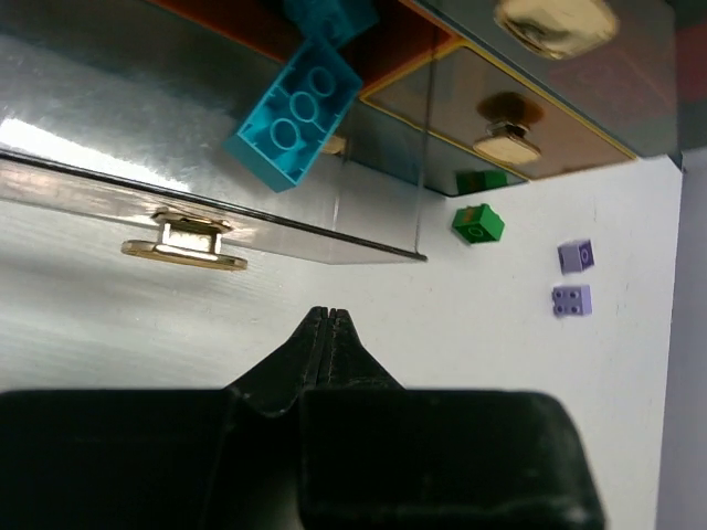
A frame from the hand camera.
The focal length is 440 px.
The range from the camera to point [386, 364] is 34.6cm.
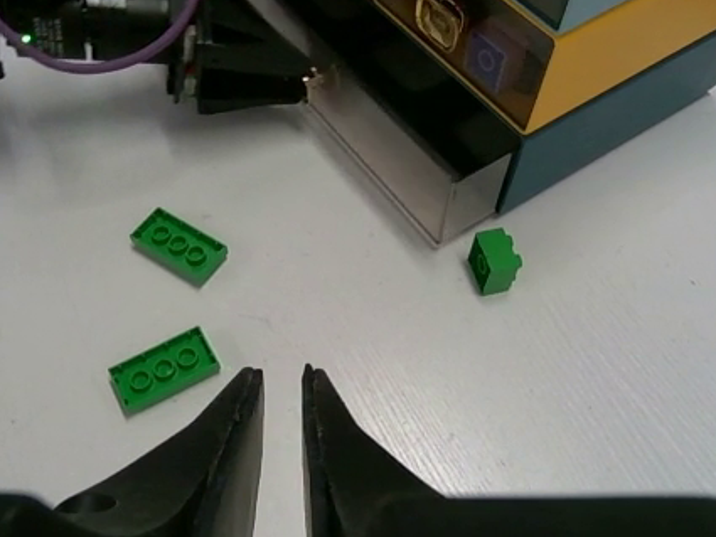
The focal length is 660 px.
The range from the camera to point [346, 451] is 9.5cm.
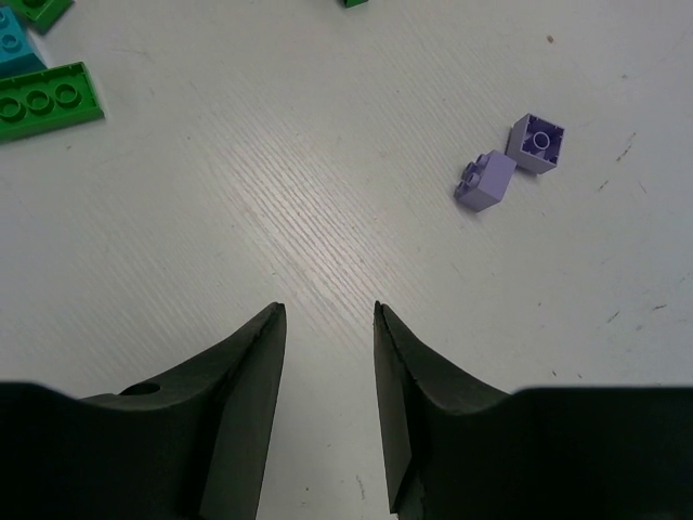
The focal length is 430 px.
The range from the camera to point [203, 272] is 27.0cm.
